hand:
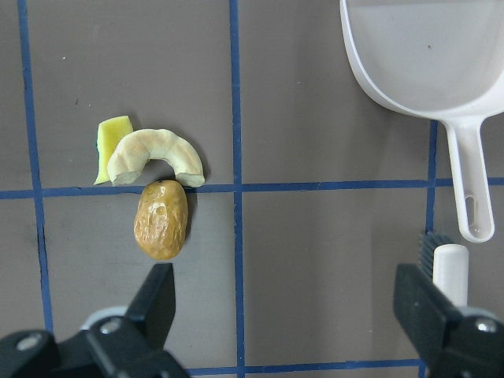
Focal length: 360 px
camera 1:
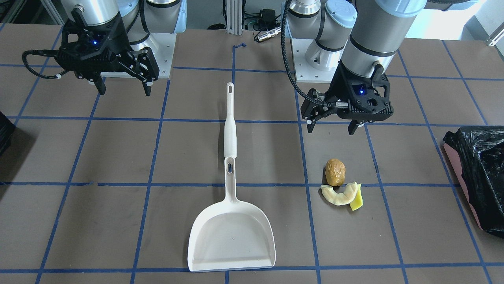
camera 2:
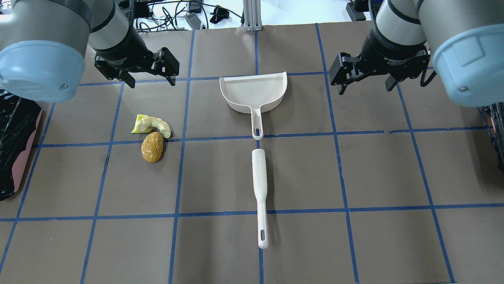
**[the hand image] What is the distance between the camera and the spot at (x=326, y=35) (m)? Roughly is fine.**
0.44

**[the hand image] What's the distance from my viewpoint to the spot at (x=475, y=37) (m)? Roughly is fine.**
0.45

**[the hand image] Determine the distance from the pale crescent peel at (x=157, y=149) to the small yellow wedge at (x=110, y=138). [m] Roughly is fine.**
0.05

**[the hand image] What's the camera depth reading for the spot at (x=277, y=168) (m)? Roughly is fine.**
0.45

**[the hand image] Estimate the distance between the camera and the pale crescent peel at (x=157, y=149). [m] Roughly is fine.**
0.41

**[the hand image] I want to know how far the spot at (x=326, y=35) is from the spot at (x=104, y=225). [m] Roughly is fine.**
0.35

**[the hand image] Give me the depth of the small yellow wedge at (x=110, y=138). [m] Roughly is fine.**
0.41

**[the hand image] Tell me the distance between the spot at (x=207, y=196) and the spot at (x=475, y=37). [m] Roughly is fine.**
0.39

